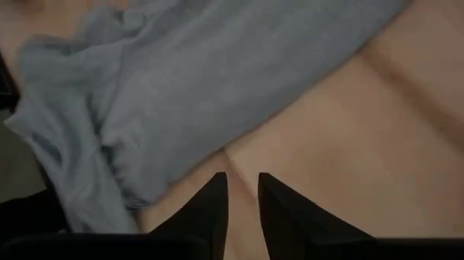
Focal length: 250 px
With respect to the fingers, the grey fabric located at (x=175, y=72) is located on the left.
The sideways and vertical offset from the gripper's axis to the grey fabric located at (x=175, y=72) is 55 mm left and 31 mm up.
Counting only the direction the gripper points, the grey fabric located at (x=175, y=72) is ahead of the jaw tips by 156 mm.
